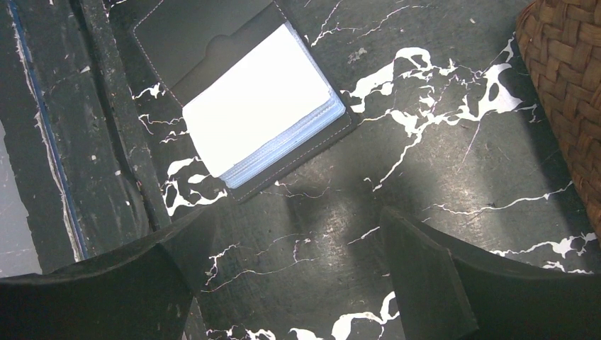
Query: If this photo were printed on thin paper and viewed from the front, which side would the brown wicker basket at (558, 30) be on, left or right?
A: right
B: left
Result: A
Query: In which direction, left or right, would the brown wicker basket at (558, 30) travel across the frame if it were taken away from the middle?
A: right
B: left
Result: A
